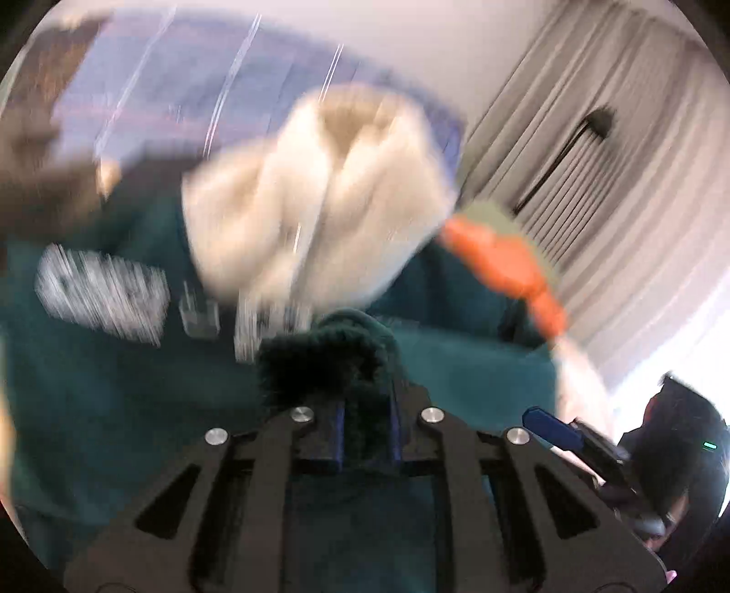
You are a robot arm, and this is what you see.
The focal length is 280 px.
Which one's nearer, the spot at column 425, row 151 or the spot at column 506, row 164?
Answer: The spot at column 425, row 151.
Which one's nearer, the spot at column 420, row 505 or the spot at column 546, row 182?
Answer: The spot at column 420, row 505.
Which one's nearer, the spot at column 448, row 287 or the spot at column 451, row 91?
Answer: The spot at column 448, row 287.
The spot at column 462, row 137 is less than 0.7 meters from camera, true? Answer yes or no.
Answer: No.
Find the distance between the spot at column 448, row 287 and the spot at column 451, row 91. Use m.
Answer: Approximately 1.35 meters.
